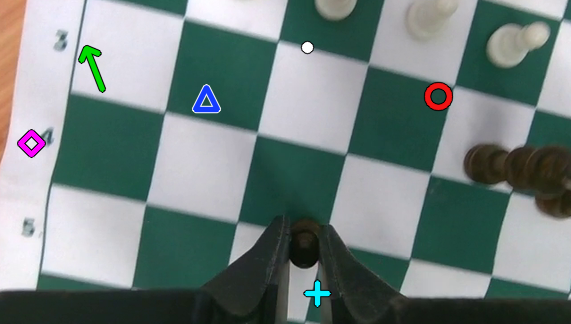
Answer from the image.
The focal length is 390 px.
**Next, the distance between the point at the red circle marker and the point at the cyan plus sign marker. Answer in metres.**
0.097 meters

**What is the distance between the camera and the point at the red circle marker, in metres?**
0.157 meters

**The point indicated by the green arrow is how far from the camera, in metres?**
0.154 meters

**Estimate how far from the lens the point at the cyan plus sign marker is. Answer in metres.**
0.162 meters

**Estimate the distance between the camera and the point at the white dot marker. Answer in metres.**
0.155 meters

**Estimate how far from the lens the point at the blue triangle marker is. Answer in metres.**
0.156 meters

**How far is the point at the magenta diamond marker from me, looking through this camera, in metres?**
0.156 meters

